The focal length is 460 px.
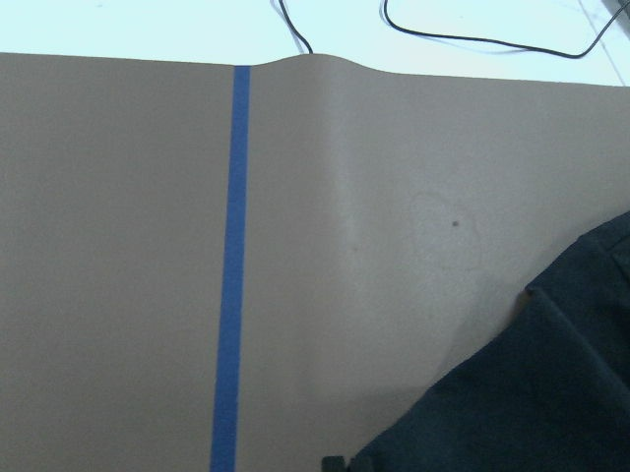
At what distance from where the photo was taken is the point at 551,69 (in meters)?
0.502

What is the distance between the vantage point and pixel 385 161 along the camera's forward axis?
0.272 metres

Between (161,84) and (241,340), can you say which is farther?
(161,84)

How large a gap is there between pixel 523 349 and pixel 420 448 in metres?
0.071

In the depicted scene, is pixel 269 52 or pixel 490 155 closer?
pixel 490 155

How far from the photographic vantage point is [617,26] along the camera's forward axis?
0.557 meters

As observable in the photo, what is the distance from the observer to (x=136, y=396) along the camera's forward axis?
194 mm

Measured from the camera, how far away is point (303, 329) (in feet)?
0.710

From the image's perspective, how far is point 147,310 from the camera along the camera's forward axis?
21.2 cm

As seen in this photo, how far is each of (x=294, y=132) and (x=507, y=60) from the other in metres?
0.343

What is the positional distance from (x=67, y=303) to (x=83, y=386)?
0.040 meters

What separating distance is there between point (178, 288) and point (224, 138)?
0.096 metres

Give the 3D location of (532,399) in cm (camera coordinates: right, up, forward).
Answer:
(9.8, -7.3, 20.7)

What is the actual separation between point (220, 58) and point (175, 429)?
0.354 meters

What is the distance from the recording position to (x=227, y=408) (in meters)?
0.196

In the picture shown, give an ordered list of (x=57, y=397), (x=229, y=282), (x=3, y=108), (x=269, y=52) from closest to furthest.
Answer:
(x=57, y=397) → (x=229, y=282) → (x=3, y=108) → (x=269, y=52)

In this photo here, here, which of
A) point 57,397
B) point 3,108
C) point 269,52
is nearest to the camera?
point 57,397

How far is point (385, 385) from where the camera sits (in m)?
0.209

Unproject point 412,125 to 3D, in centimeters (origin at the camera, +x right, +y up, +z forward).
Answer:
(6.1, 7.2, 28.9)

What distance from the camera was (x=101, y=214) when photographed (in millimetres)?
233

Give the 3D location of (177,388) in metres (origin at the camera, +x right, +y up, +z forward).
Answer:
(-0.059, -0.065, 0.197)

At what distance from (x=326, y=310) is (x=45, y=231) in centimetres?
14.3

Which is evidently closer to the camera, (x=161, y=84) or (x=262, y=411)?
(x=262, y=411)
